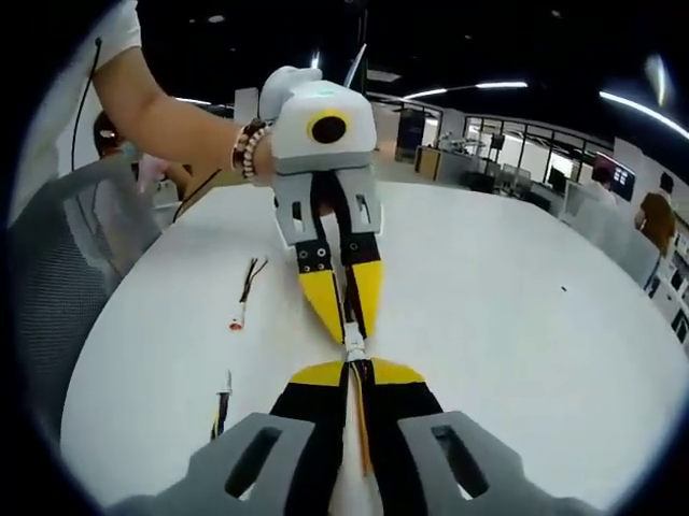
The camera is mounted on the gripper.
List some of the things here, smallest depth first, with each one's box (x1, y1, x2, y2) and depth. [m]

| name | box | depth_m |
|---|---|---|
| cable with connector | [210, 370, 233, 441] | 0.106 |
| cable with connector | [229, 257, 268, 331] | 0.156 |
| beaded bracelet | [231, 119, 268, 181] | 0.188 |
| gray mesh chair | [497, 163, 518, 188] | 3.701 |

